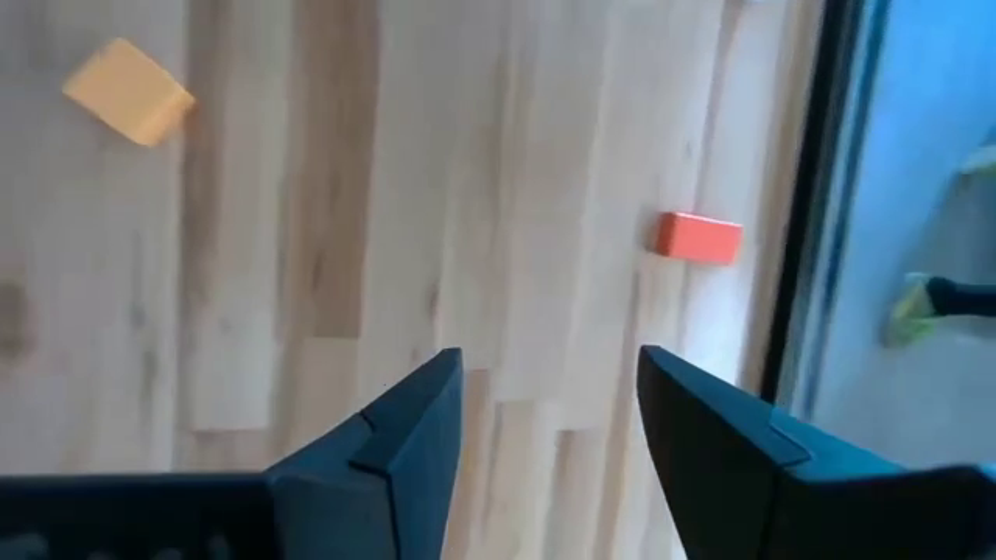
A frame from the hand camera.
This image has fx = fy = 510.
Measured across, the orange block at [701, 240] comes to 0.030 meters.
